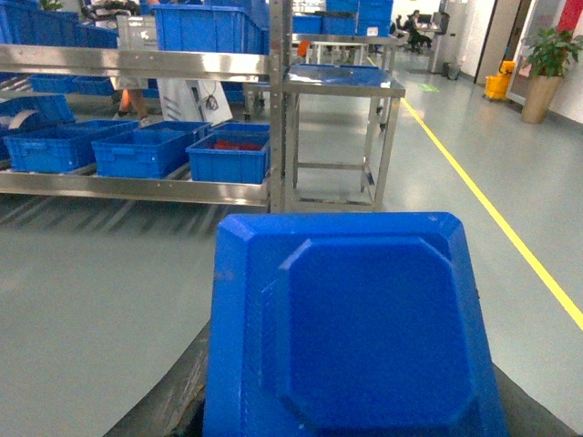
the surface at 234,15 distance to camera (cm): 134.4
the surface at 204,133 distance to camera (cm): 230.4
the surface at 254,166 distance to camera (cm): 167.2
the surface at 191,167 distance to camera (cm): 169.4
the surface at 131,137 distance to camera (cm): 203.8
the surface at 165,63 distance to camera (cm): 141.1
